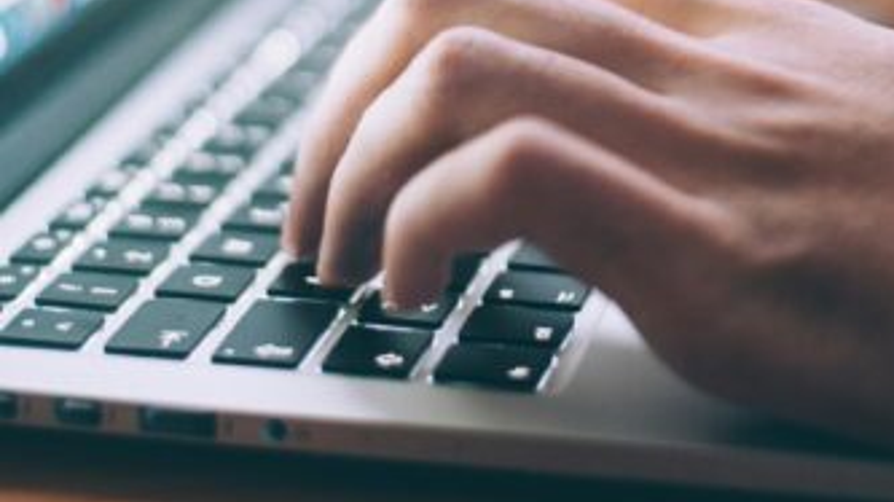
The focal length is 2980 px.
**Question:** Give me the longest visible dimension of the black key at pixel (495, 369). (in centimetres) Leave out the unit.
**Answer:** 1.6

**Question:** Give me the depth of the black key at pixel (495, 369). (in centimetres) Leave out the unit.
**Answer:** 44.3

